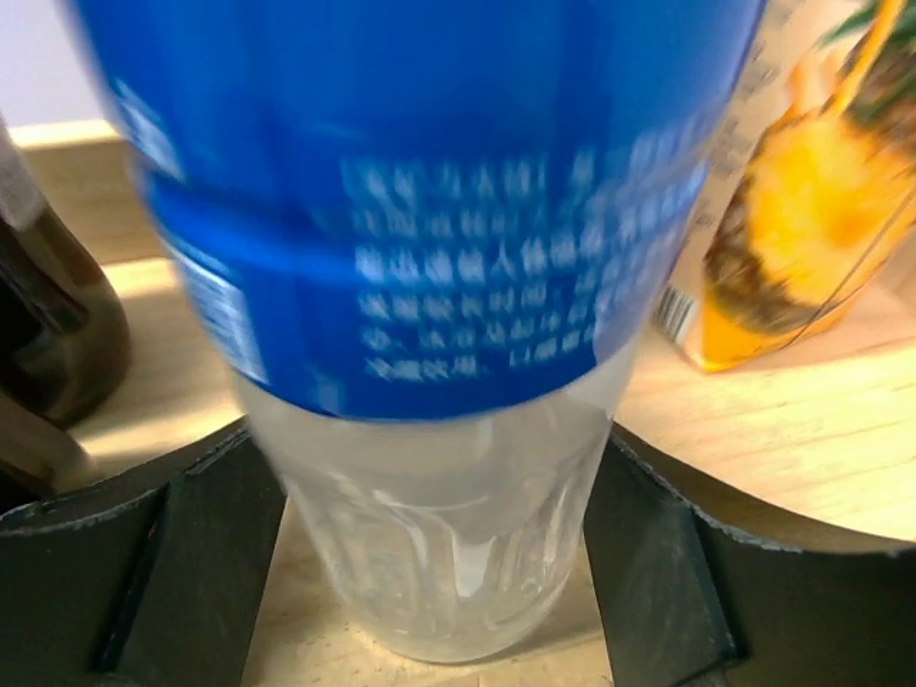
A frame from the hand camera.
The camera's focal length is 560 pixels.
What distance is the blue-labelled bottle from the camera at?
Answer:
approximately 0.058 metres
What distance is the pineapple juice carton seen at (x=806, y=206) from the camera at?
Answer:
approximately 0.143 metres
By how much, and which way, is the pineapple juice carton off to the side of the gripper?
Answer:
right by 0.096 metres
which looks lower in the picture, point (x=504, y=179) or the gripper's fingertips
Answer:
the gripper's fingertips
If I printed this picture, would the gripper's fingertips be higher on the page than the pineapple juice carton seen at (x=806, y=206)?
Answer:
no
